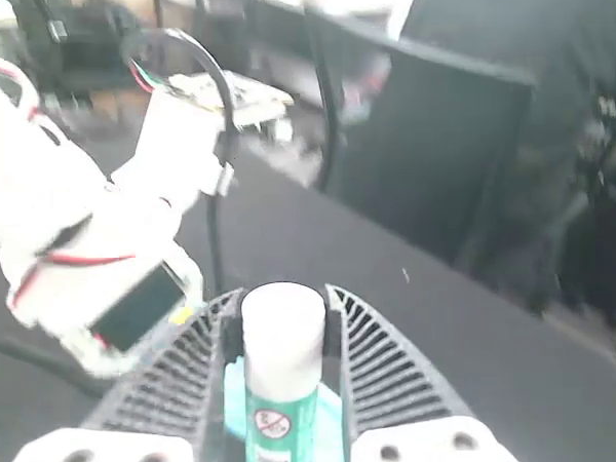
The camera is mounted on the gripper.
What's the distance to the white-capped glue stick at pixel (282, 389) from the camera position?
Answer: 12.3 centimetres.
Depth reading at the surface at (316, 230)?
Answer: 54.9 centimetres.
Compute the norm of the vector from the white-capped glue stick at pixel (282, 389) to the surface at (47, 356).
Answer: 32.5 centimetres.
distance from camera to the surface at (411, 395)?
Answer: 8.7 centimetres.
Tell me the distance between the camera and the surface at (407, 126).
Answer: 71.1 centimetres.
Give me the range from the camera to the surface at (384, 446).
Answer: 7.4 centimetres.
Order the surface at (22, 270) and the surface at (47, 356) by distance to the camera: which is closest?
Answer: The surface at (22, 270).
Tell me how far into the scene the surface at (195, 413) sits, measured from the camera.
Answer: 8.4 centimetres.
